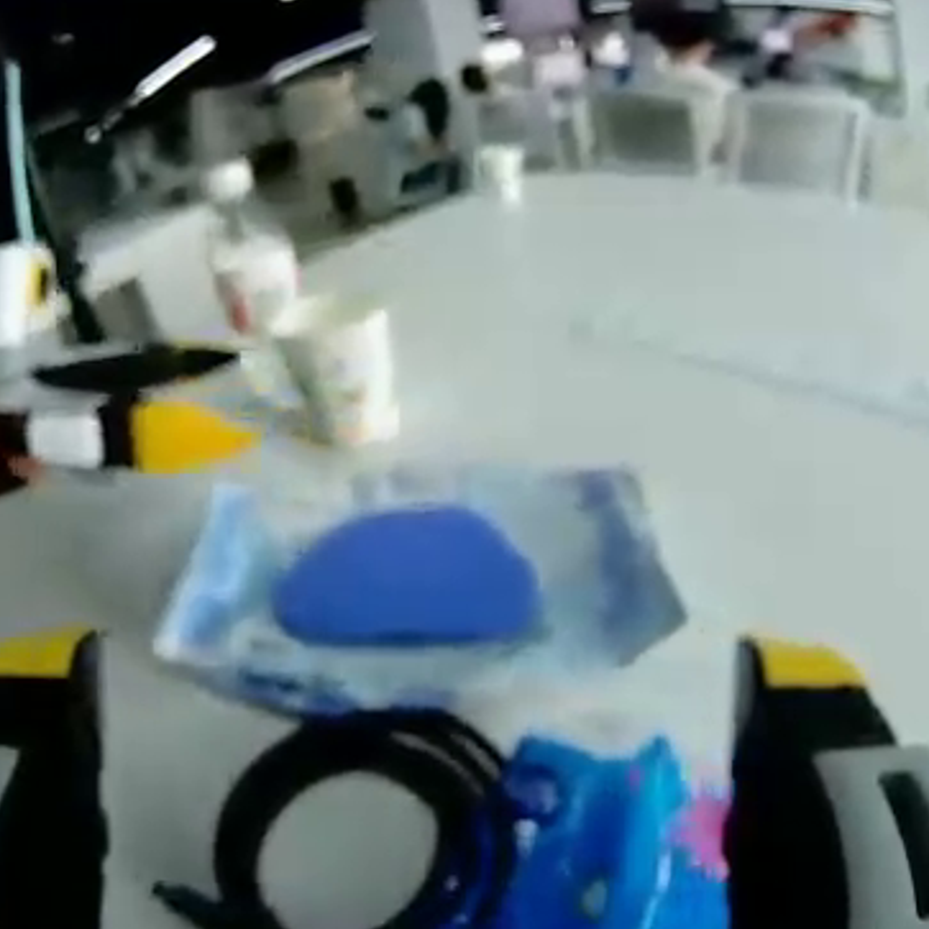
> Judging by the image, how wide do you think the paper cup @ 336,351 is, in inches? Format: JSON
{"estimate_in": 2.3}
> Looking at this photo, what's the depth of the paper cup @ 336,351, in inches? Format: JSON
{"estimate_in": 11.6}
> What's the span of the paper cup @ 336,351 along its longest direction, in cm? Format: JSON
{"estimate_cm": 9.4}
